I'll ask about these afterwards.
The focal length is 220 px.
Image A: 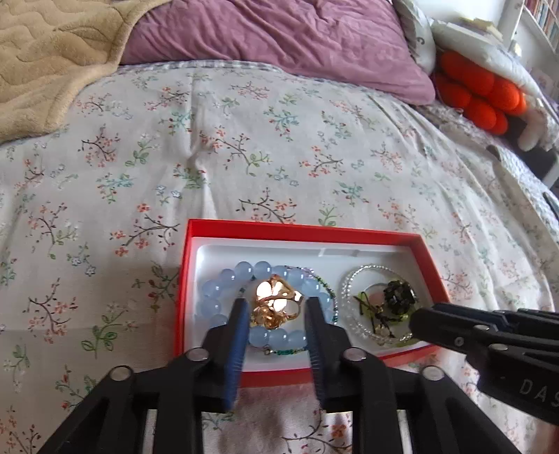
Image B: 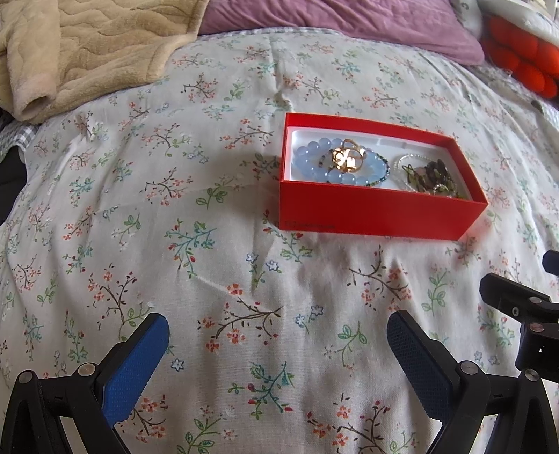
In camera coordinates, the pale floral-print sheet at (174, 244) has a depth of 20 cm.
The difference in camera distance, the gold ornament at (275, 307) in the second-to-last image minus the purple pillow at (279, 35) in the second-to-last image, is -28 cm.
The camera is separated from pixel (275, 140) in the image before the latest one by 29 cm.
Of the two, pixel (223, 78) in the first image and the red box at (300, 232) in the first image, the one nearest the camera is the red box at (300, 232) in the first image.
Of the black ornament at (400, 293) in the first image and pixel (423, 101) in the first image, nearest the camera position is the black ornament at (400, 293) in the first image.
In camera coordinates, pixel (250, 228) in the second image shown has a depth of 21 cm.
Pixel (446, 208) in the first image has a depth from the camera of 31 cm.
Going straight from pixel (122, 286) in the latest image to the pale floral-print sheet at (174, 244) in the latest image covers 6 cm.
